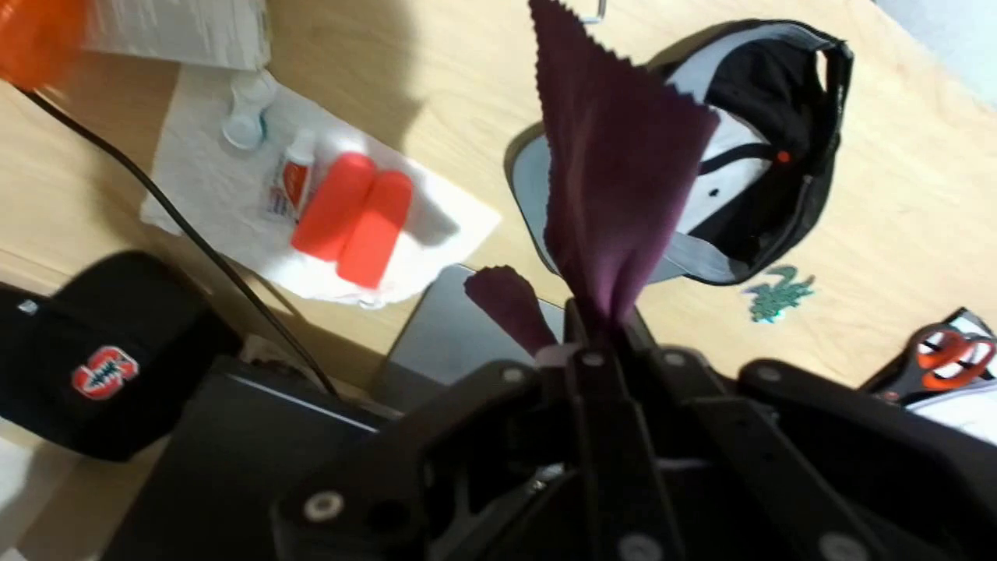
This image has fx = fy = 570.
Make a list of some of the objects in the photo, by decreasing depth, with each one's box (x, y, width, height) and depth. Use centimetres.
- orange-handled scissors: [878, 323, 119, 80]; 60.7 cm
- green dragon figure: [744, 266, 72, 57]; 57.6 cm
- black baseball cap: [0, 252, 241, 209]; 52.1 cm
- orange plastic object: [336, 171, 78, 117]; 51.3 cm
- orange plastic object: [291, 153, 86, 108]; 49.0 cm
- white paper towel: [153, 66, 347, 241]; 48.6 cm
- small toothpaste tube: [276, 129, 40, 90]; 45.8 cm
- black baseball cap: [507, 19, 347, 266]; 43.4 cm
- orange plastic object: [0, 0, 90, 90]; 36.4 cm

